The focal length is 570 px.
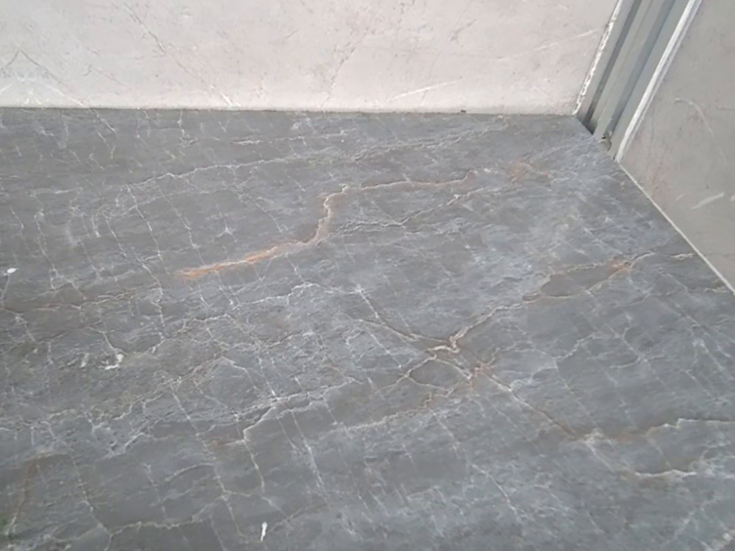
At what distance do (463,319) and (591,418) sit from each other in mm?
70

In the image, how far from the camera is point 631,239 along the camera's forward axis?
0.360 metres

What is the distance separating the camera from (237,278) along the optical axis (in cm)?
27.9

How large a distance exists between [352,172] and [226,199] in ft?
0.277

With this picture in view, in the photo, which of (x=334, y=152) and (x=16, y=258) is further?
(x=334, y=152)

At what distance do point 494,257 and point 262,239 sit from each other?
0.128 meters

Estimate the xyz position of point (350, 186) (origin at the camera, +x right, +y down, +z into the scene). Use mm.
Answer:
(-13, -50, 358)

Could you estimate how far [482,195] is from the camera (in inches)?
14.63

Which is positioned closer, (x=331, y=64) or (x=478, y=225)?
(x=478, y=225)

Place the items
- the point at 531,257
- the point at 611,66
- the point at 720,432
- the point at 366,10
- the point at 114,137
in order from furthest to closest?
the point at 611,66 → the point at 366,10 → the point at 114,137 → the point at 531,257 → the point at 720,432

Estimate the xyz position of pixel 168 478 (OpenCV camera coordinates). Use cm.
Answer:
(-7.3, 6.9, 19.4)

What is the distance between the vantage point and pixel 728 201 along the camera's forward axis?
1.386ft

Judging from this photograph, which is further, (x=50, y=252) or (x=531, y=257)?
(x=531, y=257)

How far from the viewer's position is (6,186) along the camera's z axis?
1.001 ft

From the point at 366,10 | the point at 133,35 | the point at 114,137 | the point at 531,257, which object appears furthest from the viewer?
the point at 366,10

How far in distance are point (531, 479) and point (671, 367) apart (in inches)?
4.17

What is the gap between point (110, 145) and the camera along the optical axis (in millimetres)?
350

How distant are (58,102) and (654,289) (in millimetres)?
396

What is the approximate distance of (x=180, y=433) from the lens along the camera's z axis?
0.208 m

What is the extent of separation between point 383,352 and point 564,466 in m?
0.087

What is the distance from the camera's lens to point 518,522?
20.7cm

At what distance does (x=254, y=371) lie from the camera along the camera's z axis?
0.779 feet

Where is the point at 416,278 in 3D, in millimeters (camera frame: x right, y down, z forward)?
(23, 3, 301)
